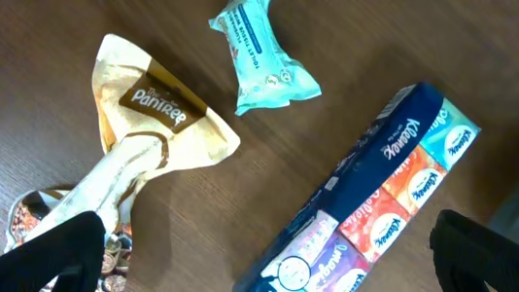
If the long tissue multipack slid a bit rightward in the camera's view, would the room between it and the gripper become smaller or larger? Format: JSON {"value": "larger"}
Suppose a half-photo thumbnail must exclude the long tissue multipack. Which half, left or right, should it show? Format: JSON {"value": "left"}
